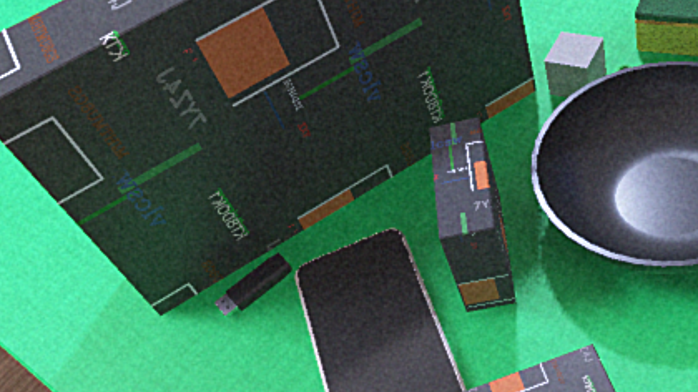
Question: How far is the bowl at (672, 166) from where the picture was taken?
Answer: Close to 18.9 in.

Question: I'd like to know the distance between point (471, 95) and the bowl at (672, 166).
Answer: Around 5.4 in, point to point.

Question: the depth at point (471, 95)?
Answer: Approximately 21.2 in.

Question: How much distance separates the camera from point (494, 90)?
Answer: About 21.5 in.

Question: At what distance from the camera does point (80, 188) appear?
Answer: I'd say 18.0 in.

Question: Quick sanity check: point (363, 306) more than 40 in out from the camera? Write 1 for yes and 0 for no.
Answer: 0

Question: From the camera, how far is point (4, 50)?
Answer: Point (4, 50) sits about 17.2 in away.

